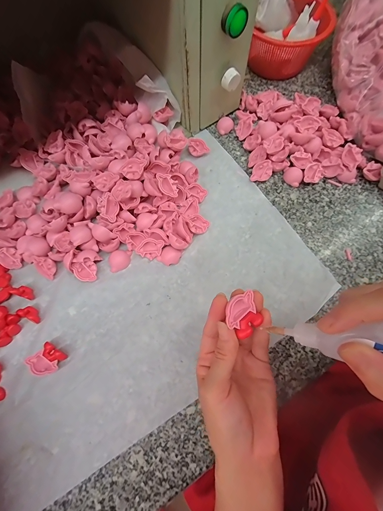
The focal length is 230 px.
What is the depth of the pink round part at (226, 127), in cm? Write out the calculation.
Edges: (231, 119), (218, 132)
Actual span ≈ 3.2 cm
Apparent span = √((231 - 218)² + (132 - 119)²) = 18 px
Distance = focal length × actual span / apparent span = 230 × 3.2 / 18 = 40.9 cm
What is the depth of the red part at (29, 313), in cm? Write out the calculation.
Edges: (16, 311), (40, 320)
Actual span ≈ 3.3 cm
Apparent span = √((40 - 16)² + (320 - 311)²) = 26 px
Distance = focal length × actual span / apparent span = 230 × 3.3 / 26 = 29.2 cm
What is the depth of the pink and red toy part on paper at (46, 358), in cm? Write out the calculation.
Edges: (33, 373), (60, 350)
Actual span ≈ 4.3 cm
Apparent span = √((60 - 33)² + (373 - 350)²) = 35 px
Distance = focal length × actual span / apparent span = 230 × 4.3 / 35 = 28.3 cm
